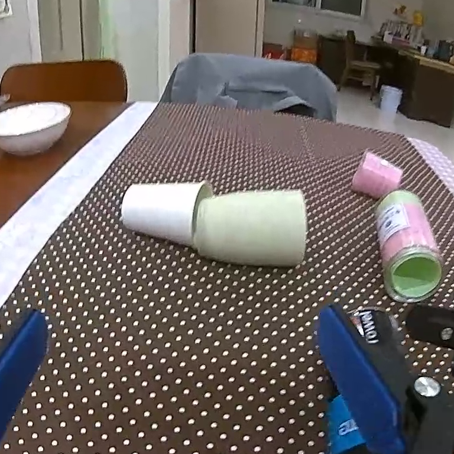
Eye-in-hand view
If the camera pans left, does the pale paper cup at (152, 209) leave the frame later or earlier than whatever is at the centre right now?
Later
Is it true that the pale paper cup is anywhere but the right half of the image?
Yes
